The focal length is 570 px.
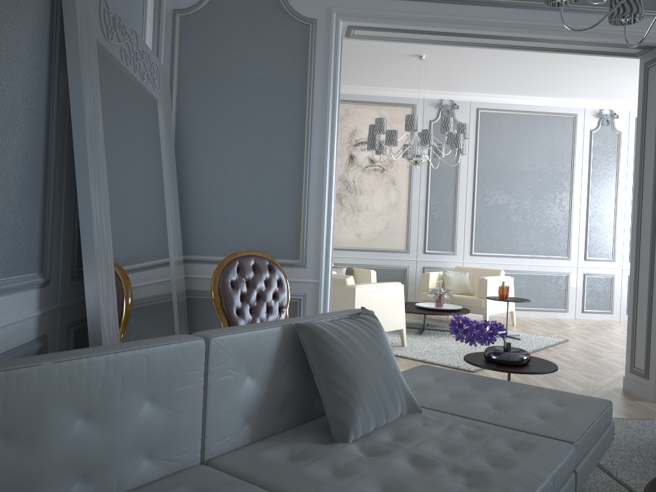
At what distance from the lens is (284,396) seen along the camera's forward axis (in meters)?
1.66

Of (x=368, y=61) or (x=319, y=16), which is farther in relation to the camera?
(x=368, y=61)

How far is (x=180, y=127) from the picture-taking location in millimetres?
3247

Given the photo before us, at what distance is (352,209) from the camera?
697cm

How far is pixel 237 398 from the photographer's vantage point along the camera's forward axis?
4.92ft

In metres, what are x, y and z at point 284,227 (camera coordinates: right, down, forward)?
(-0.25, -0.05, 3.29)

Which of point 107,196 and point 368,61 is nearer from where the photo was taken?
point 107,196

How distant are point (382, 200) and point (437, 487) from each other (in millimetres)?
5801

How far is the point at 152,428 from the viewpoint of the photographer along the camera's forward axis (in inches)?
50.6

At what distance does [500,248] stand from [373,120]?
7.37ft

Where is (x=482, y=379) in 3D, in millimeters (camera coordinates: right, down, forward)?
(637, 594, 2350)

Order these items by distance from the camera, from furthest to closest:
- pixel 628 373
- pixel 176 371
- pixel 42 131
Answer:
pixel 628 373
pixel 42 131
pixel 176 371

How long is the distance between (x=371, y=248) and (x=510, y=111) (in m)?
2.44

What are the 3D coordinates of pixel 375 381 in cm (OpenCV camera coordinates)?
(14, 43, 169)

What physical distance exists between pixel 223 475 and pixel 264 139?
88.6 inches

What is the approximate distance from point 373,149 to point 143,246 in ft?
11.6

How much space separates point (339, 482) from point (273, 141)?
2.30 m

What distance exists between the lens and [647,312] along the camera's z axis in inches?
139

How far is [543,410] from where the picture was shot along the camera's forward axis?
6.45 feet

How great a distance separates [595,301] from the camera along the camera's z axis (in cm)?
719

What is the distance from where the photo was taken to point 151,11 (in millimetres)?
2919

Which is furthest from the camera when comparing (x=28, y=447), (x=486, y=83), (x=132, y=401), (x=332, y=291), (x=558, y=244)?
(x=558, y=244)

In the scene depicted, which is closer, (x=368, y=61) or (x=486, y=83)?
(x=368, y=61)
